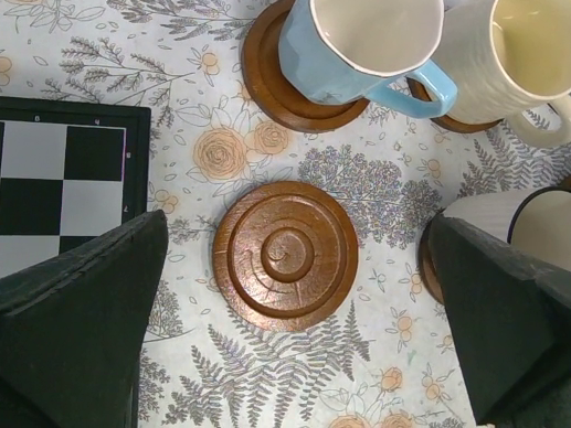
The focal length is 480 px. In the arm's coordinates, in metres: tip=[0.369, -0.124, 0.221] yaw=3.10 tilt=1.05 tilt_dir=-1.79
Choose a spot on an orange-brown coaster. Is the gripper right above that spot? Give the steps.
Orange-brown coaster: pixel (285, 245)
Going straight down, the gripper lands at: (217, 233)
Error right in the picture ≈ 0.050 m
Error up in the picture ≈ -0.008 m
Picture right, in the arm's axes = (cos(yaw), sin(yaw)) = (cos(3.10), sin(3.10)) = (-0.999, 0.042)
Picture up, in the arm's axes = (-sin(yaw), cos(yaw)) = (-0.042, -0.999)
Move = error right × picture right + error up × picture up = 0.050 × (-0.999, 0.042) + (-0.008) × (-0.042, -0.999) = (-0.050, 0.010) m
Goal = tip + move = (0.369, -0.124) + (-0.050, 0.010) = (0.319, -0.114) m
Distance to move = √((-0.050)² + 0.010²) = 0.051 m
Lined up (within 0.02 m)? 0.051 ≥ 0.02, so no
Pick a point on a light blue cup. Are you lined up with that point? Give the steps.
Light blue cup: pixel (363, 25)
Going straight down, the gripper lands at: (217, 233)
Error right in the picture ≈ 0.092 m
Error up in the picture ≈ 0.147 m
Picture right, in the arm's axes = (cos(yaw), sin(yaw)) = (cos(3.10), sin(3.10)) = (-0.999, 0.042)
Picture up, in the arm's axes = (-sin(yaw), cos(yaw)) = (-0.042, -0.999)
Move = error right × picture right + error up × picture up = 0.092 × (-0.999, 0.042) + 0.147 × (-0.042, -0.999) = (-0.098, -0.143) m
Goal = tip + move = (0.369, -0.124) + (-0.098, -0.143) = (0.271, -0.267) m
Distance to move = √((-0.098)² + (-0.143)²) = 0.173 m
Lined up (within 0.02 m)? 0.173 ≥ 0.02, so no
